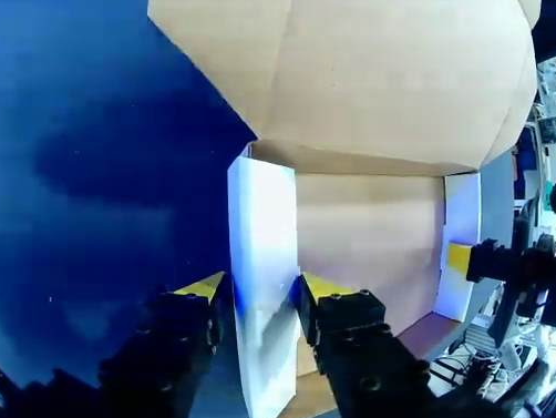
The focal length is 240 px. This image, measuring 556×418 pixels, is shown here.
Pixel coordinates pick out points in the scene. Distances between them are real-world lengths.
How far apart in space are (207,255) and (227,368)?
7.4 cm

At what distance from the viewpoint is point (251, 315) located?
94mm

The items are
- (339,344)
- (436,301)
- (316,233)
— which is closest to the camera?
(339,344)

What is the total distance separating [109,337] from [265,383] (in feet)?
0.289

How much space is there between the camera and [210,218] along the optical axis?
110 mm

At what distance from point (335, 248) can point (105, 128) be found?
0.467 feet

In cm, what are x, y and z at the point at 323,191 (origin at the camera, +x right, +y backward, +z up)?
(2.6, -13.0, 1.0)

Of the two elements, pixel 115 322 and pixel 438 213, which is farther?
pixel 438 213

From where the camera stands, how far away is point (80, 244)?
8.6 centimetres

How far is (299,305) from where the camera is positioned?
0.350 ft

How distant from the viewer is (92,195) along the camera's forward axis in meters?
0.088

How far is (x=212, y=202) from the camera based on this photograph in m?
0.110

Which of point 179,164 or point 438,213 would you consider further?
point 438,213

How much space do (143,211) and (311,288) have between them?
3.32 inches

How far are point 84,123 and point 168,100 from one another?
0.159 feet

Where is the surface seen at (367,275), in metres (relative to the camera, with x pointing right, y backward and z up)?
(0.060, -0.145, -0.045)

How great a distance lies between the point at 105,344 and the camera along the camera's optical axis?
0.293 ft

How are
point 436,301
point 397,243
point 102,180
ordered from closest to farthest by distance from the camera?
point 102,180 < point 397,243 < point 436,301

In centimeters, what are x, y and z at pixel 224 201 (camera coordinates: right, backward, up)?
(-2.6, -11.2, 0.4)

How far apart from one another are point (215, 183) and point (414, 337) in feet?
0.653

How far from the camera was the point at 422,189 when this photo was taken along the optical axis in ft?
0.537

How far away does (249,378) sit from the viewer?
0.318ft
